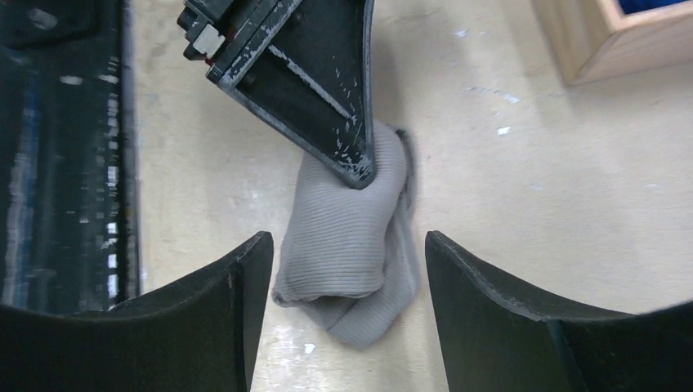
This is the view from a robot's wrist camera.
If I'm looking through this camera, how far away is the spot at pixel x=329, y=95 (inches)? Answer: 5.5
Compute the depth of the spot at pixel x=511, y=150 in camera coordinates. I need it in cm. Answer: 20.3
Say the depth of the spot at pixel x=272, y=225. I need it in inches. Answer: 8.3
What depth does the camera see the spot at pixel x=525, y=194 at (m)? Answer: 0.196
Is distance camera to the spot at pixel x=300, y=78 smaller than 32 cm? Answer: yes
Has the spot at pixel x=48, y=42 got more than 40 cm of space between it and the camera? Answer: no
